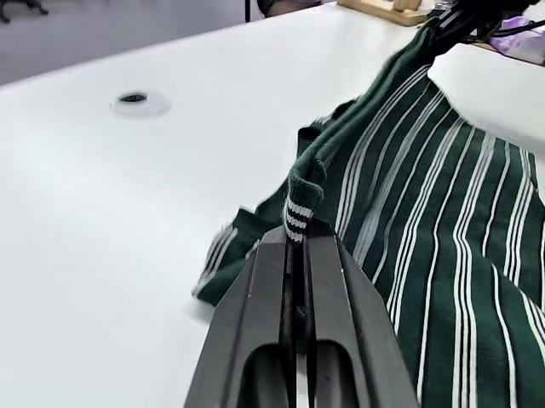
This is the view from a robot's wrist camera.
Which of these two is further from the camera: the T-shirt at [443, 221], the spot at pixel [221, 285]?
the T-shirt at [443, 221]
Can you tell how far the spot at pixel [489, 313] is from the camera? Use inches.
6.0 in
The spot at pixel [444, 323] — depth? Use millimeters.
145 mm
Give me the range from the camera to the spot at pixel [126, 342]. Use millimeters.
153 mm
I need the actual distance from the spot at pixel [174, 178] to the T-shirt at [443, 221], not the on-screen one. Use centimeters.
24.1 cm
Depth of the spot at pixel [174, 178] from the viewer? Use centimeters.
24.8 cm
